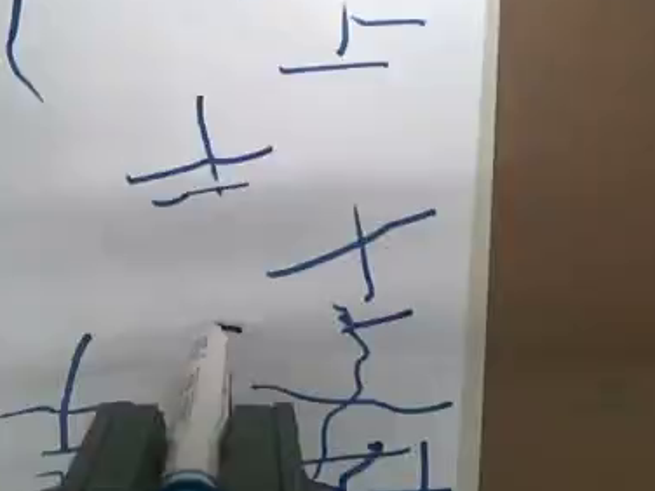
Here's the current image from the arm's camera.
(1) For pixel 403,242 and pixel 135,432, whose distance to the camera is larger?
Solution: pixel 403,242
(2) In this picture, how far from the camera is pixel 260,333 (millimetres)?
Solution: 272 millimeters
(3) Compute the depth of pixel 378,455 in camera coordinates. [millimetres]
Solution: 289 millimeters
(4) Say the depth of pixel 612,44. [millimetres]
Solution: 269 millimeters
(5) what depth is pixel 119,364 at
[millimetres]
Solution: 267 millimeters
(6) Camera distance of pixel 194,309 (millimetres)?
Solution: 266 millimeters
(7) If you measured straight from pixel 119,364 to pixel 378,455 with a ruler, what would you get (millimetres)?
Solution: 115 millimeters
